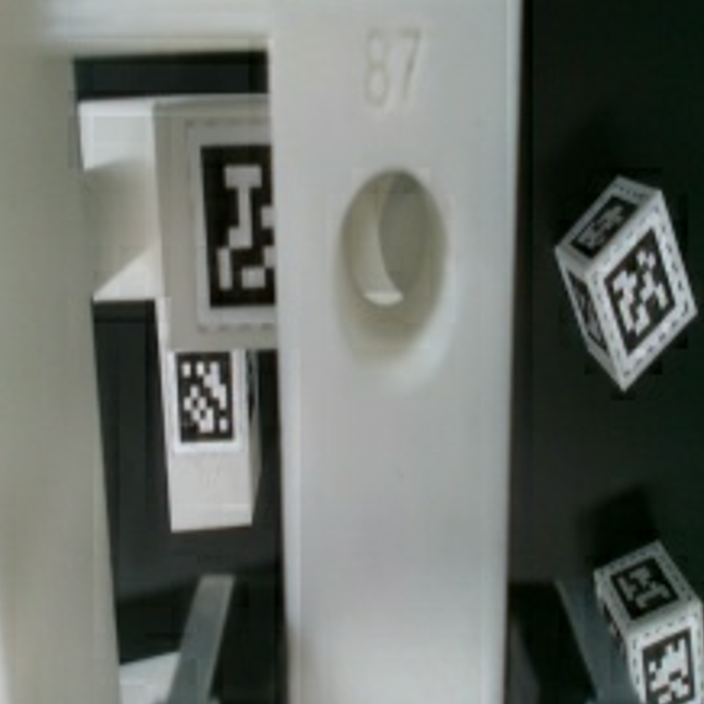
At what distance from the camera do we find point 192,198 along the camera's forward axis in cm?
11.2

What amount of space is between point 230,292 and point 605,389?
17.5cm

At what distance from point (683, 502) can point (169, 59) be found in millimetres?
246

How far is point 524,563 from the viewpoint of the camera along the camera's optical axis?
235 millimetres

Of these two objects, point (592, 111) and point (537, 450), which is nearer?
point (592, 111)

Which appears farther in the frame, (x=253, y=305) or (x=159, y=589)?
(x=159, y=589)

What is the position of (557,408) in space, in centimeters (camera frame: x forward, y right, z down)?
(22.4, 9.0, 1.4)

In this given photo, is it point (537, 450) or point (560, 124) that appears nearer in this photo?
point (560, 124)

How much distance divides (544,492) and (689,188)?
93 millimetres

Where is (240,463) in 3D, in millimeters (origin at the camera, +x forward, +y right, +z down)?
(199, -43, 24)

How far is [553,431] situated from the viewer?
0.225 meters

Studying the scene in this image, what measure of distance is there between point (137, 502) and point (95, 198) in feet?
0.466

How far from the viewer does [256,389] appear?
216mm

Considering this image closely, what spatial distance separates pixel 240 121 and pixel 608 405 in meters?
0.182

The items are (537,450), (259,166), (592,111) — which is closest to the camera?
(259,166)

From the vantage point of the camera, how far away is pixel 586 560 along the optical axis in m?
0.235

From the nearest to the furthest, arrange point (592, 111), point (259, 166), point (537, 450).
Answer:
point (259, 166) < point (592, 111) < point (537, 450)

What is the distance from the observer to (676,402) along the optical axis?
22.3 centimetres

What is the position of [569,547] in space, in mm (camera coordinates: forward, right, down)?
(234, 100, 50)

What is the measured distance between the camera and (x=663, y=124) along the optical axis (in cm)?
20.5

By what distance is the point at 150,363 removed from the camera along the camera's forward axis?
220mm

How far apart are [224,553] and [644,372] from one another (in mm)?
191

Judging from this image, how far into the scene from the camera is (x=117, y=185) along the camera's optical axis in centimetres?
11.9
